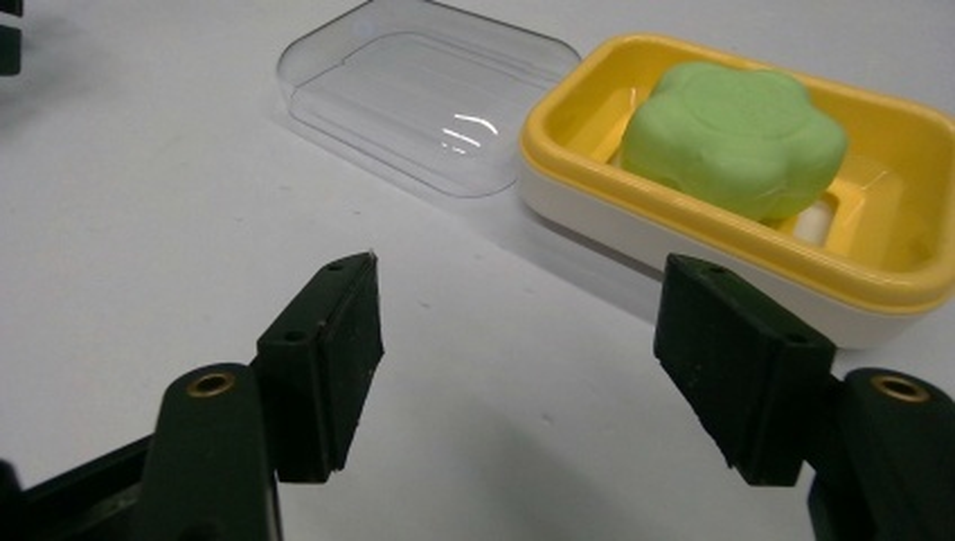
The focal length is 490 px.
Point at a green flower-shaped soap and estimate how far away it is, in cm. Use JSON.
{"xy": [730, 140], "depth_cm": 14.1}
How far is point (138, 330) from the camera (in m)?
0.164
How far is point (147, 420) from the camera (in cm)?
14.5
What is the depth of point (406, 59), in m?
0.261
